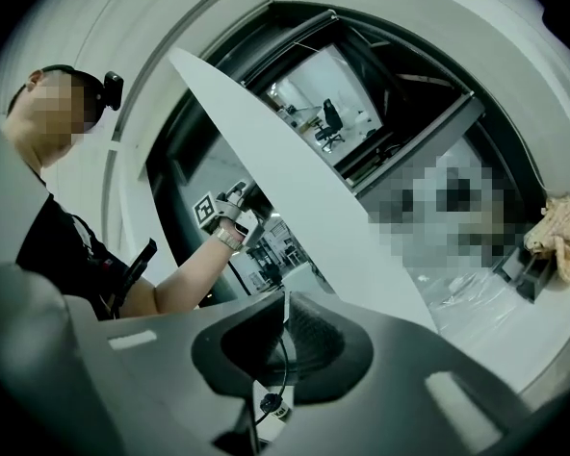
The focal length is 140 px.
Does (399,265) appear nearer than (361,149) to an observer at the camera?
Yes

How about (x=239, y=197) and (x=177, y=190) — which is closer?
(x=239, y=197)

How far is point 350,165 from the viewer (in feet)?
3.059

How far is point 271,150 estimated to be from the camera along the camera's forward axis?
0.190m

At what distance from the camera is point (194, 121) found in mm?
912

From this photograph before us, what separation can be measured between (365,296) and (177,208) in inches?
50.84

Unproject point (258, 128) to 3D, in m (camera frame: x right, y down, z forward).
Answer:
(-0.042, -0.154, 0.195)

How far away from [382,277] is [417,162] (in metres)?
0.395

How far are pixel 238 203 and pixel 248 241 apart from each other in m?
0.090

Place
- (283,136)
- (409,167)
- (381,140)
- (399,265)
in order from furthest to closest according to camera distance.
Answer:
(381,140)
(409,167)
(283,136)
(399,265)

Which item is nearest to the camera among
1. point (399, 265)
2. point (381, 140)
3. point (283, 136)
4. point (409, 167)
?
point (399, 265)

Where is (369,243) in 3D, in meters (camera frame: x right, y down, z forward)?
(0.097, 0.019, 0.153)

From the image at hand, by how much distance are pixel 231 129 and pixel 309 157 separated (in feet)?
0.515

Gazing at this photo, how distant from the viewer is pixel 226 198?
1.041ft

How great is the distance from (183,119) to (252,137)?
1255 millimetres

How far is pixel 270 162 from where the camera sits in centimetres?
19.3

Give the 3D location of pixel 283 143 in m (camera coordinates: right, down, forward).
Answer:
(-0.003, -0.116, 0.182)

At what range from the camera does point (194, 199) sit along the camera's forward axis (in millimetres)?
1044

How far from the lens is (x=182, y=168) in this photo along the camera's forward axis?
1.090 meters

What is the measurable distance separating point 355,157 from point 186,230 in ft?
4.449

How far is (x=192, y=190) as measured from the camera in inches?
42.76

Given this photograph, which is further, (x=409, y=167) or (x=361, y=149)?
(x=361, y=149)

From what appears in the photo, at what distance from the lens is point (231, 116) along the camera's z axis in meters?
0.214
